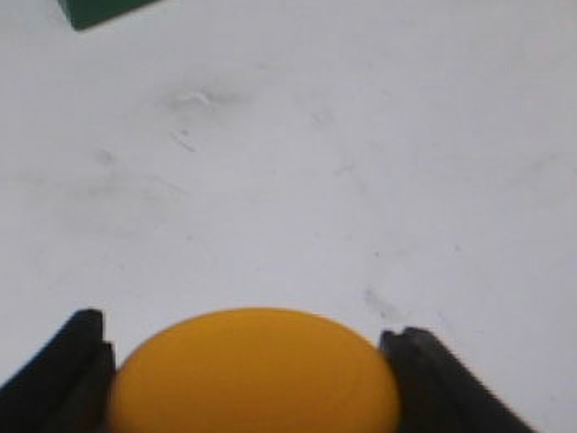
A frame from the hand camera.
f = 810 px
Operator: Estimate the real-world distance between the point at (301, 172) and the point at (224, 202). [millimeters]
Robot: Close to 33 mm.
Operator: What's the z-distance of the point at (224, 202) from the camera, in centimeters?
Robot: Depth: 30.5 cm.
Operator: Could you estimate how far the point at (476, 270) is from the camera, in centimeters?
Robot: Maybe 30.3 cm.
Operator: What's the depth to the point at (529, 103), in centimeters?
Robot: 33.3 cm from the camera.
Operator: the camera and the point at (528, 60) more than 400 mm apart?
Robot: No.
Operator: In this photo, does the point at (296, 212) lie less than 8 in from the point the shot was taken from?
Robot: No.
